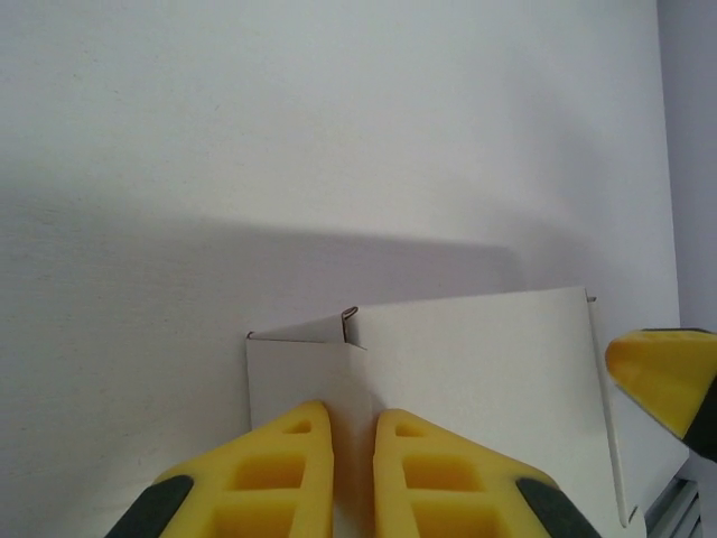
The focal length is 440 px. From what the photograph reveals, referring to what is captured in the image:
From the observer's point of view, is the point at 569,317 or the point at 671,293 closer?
the point at 569,317

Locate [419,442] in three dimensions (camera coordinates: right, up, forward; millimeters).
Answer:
(11, -29, 75)

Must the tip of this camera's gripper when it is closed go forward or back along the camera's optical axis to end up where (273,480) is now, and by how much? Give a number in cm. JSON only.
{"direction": "back", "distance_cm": 2.1}

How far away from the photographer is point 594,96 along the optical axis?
36.3 cm

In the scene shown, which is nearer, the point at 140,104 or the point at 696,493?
the point at 140,104

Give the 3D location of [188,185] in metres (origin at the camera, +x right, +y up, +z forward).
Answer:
(-0.041, 0.021, 0.108)

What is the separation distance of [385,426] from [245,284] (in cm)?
5.6

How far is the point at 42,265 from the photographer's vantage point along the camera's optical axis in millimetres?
85

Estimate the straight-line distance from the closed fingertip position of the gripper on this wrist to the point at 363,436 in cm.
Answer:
0.7

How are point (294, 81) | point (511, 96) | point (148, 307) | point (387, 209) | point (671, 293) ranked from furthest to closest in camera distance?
1. point (671, 293)
2. point (511, 96)
3. point (387, 209)
4. point (294, 81)
5. point (148, 307)

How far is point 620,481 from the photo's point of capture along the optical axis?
0.603ft

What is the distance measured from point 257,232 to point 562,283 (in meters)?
0.23

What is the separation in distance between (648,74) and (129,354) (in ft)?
2.13

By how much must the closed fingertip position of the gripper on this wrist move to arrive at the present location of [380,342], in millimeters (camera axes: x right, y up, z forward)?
(4, 18, 3)

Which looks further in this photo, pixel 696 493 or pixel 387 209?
pixel 696 493

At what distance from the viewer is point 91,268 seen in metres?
0.09

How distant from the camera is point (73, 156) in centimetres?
9.1

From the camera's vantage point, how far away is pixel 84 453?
8.8cm

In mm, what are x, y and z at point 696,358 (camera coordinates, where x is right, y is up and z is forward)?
(171, -45, 218)

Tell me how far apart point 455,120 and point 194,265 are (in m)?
0.14

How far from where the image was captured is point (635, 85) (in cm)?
47.5

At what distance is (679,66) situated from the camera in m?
0.64

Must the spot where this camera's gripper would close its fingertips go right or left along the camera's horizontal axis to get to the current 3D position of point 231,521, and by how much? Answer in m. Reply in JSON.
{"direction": "left", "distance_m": 0.019}

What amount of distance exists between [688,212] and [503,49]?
53.4 cm

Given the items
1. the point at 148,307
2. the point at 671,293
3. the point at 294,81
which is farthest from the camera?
the point at 671,293

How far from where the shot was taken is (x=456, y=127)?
20.2cm

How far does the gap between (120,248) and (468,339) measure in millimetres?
91
